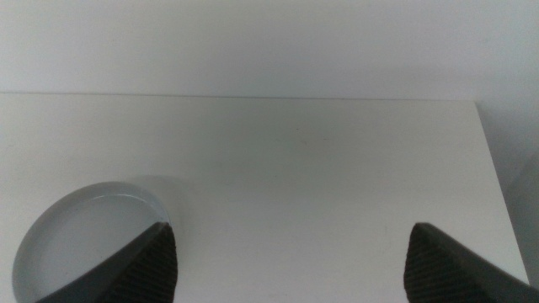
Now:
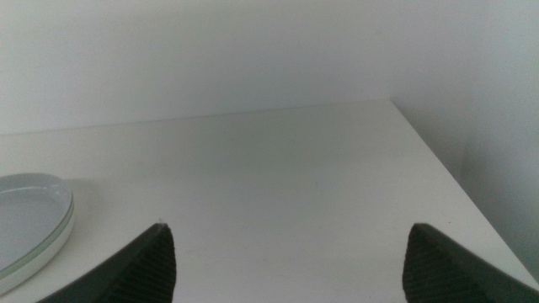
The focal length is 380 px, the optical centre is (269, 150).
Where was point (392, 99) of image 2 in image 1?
[478, 102]
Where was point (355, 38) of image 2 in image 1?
[456, 47]
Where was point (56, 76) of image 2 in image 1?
[136, 55]
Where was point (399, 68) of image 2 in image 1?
[496, 78]
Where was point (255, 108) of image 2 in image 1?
[330, 97]
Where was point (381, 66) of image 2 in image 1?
[476, 74]
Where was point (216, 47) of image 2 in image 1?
[299, 44]
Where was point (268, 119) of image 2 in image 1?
[343, 118]
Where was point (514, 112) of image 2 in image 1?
out of view
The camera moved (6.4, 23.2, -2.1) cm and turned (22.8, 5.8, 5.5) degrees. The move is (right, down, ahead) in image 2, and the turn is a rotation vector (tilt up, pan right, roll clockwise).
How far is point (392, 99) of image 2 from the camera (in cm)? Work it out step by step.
In image 1: (478, 102)
Lens distortion: small
Corrected for the turn = (478, 102) rotated by (-22.8, -5.8, -5.5) degrees = (435, 237)
Disparity in y = 237 - 99 = 138 px
Pixels from centre = 237 - 150 = 87 px
Depth = (focal length * move down - pixels from centre * move ahead) / disparity = (380 * 23.2 - 87 * (-2.1)) / 138 = (8816 - (-182.7)) / 138 = 8998.7 / 138 = 65.2 cm
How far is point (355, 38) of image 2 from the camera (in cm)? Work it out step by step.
In image 1: (456, 47)
Lens distortion: small
Corrected for the turn = (456, 47) rotated by (-22.8, -5.8, -5.5) degrees = (402, 187)
Disparity in y = 187 - 38 = 149 px
Pixels from centre = 187 - 150 = 37 px
Depth = (focal length * move down - pixels from centre * move ahead) / disparity = (380 * 23.2 - 37 * (-2.1)) / 149 = (8816 - (-77.7)) / 149 = 8893.7 / 149 = 59.7 cm
